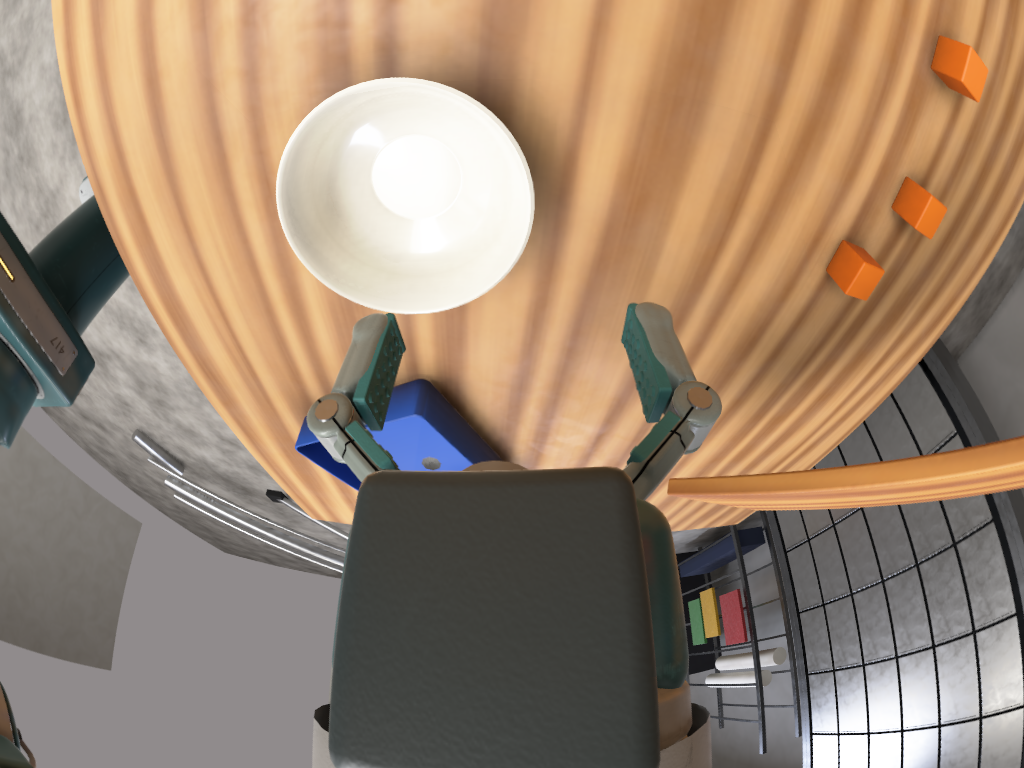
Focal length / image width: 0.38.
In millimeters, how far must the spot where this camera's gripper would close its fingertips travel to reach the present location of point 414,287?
133

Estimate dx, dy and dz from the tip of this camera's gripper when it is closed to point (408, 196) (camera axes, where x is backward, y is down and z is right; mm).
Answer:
(-95, -96, -63)

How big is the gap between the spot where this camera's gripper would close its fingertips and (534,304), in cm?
17.8

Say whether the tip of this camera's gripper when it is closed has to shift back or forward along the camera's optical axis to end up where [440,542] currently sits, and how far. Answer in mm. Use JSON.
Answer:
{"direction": "back", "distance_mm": 83}

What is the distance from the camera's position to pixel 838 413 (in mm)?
416

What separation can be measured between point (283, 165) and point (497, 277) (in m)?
0.130

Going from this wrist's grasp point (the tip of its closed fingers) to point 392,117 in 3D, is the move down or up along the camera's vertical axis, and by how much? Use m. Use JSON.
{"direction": "up", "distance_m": 0.124}

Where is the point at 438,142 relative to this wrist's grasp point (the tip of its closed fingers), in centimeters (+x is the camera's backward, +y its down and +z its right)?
(-6.9, -11.7, -4.1)

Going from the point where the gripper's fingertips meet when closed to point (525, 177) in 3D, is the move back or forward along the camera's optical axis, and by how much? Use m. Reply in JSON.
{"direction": "forward", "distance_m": 0.042}

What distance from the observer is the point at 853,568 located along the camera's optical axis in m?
1.482

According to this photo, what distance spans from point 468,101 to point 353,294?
0.426 ft

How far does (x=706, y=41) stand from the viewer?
0.443 ft

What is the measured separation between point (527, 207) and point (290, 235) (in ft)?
0.423

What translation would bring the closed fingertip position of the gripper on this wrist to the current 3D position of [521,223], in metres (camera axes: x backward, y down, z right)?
(-0.067, -0.062, 0.005)

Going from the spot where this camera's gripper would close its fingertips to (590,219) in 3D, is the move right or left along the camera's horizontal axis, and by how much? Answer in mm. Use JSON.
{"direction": "right", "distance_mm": 51}

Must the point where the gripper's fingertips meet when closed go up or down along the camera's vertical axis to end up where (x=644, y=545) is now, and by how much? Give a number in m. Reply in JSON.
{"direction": "down", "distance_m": 0.044}

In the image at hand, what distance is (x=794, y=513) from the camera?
2.133m

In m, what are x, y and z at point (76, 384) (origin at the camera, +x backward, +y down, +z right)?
(-0.275, 0.001, -0.570)

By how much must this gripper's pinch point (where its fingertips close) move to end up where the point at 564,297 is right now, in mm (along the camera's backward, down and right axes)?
(-167, -46, 40)

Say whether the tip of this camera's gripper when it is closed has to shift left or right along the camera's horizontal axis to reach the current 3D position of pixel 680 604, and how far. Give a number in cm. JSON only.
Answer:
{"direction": "right", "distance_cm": 2.6}
